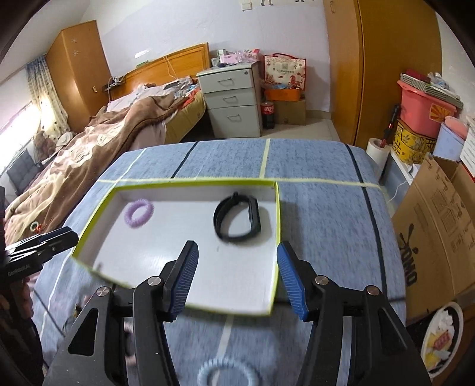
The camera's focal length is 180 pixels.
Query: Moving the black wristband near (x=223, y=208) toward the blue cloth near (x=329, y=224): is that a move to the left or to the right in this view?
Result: right
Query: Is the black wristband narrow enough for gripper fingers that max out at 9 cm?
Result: yep
